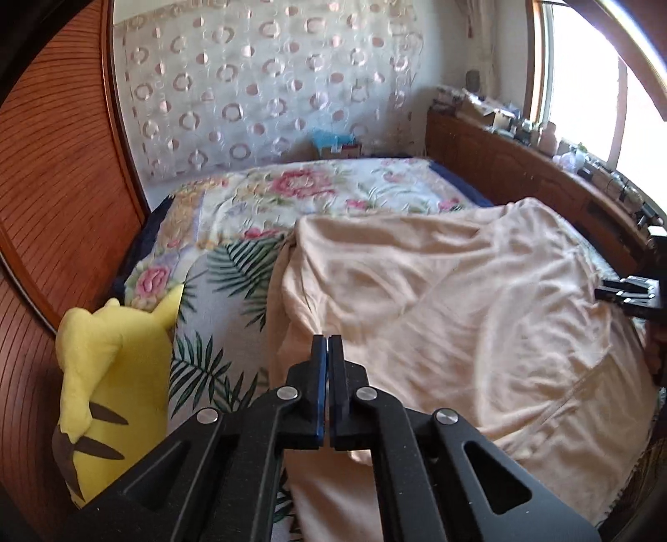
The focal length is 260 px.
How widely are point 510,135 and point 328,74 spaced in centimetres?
129.0

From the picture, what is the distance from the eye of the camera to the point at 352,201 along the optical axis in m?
0.891

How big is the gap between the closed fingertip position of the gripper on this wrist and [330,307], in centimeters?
7.0

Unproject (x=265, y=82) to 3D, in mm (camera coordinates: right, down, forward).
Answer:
(-414, -1330, 1315)

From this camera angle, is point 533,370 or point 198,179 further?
point 198,179

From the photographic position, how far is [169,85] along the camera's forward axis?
1.104 m

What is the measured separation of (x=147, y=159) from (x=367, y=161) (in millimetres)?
1576

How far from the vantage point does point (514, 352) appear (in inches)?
6.79

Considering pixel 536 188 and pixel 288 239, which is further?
pixel 536 188

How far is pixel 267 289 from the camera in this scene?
0.238m

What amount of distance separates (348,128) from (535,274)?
1.834 metres

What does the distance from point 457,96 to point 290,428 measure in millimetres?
2085

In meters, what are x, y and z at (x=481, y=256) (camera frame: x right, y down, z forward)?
(0.169, -0.026, 0.246)

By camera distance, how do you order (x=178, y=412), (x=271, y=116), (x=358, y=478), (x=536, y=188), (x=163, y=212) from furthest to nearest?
1. (x=271, y=116)
2. (x=536, y=188)
3. (x=163, y=212)
4. (x=178, y=412)
5. (x=358, y=478)

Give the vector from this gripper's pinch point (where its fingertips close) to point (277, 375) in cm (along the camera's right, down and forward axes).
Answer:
(-3.4, 3.1, 3.7)

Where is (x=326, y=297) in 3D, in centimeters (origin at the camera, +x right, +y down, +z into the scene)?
(-0.1, 1.4, 20.6)

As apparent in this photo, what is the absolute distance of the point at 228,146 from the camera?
1564 millimetres

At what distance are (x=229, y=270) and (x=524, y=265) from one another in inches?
13.37

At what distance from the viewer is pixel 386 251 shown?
0.813 feet

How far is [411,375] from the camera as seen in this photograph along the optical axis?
0.166m

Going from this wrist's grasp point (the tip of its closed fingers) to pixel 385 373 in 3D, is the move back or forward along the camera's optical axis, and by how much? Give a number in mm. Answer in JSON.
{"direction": "forward", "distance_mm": 37}

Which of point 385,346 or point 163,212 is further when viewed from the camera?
point 163,212

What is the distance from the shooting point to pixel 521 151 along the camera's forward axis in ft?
3.359

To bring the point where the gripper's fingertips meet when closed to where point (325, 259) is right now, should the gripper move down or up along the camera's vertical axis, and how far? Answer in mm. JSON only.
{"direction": "up", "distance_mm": 54}

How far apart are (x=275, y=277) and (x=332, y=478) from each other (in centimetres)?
17.2

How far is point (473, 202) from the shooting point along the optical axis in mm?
928

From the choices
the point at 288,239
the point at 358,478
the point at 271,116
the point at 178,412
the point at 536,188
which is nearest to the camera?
the point at 358,478
